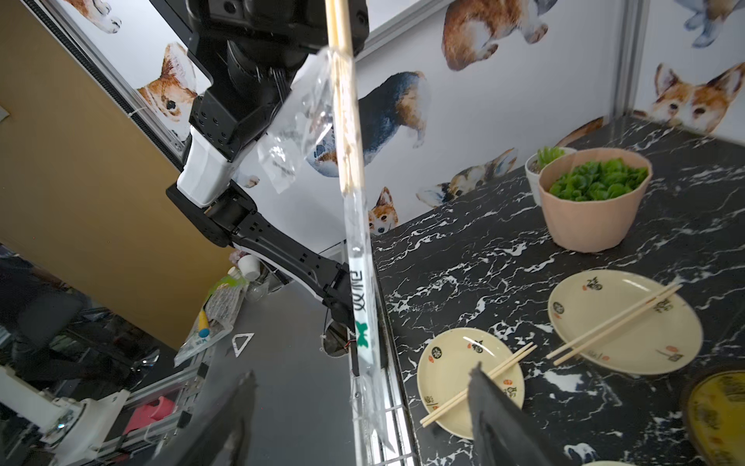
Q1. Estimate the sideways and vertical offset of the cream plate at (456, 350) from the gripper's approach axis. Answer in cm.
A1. 15.8 cm to the right / 26.9 cm down

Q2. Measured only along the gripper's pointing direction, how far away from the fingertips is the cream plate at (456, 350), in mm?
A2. 252 mm

